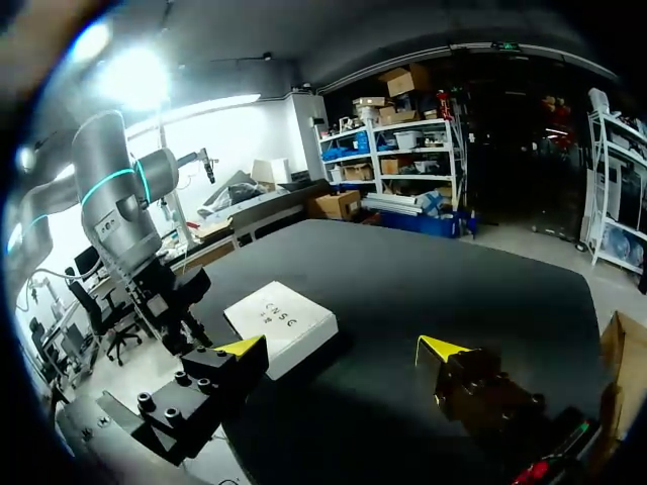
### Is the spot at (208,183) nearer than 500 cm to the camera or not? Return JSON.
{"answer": true}

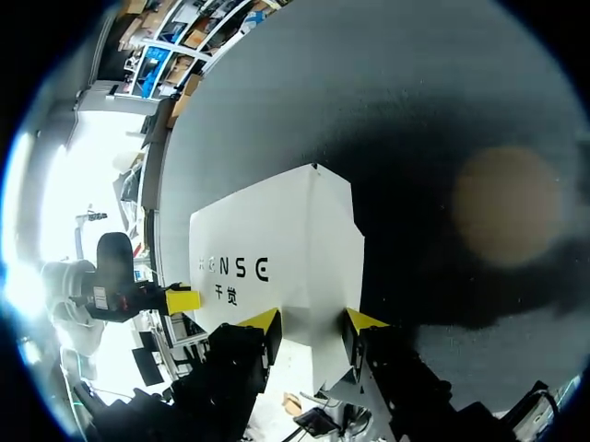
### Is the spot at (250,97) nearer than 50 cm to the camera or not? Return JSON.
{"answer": true}

